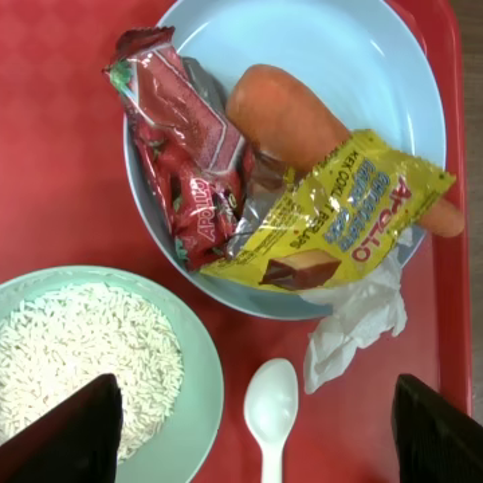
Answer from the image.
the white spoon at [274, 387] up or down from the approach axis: down
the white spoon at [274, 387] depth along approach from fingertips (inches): 4.5
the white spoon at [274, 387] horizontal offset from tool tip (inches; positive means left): -0.3
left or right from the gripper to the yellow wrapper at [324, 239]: right
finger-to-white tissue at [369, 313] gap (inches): 5.0
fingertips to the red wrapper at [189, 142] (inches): 4.9
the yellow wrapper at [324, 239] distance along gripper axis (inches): 3.4
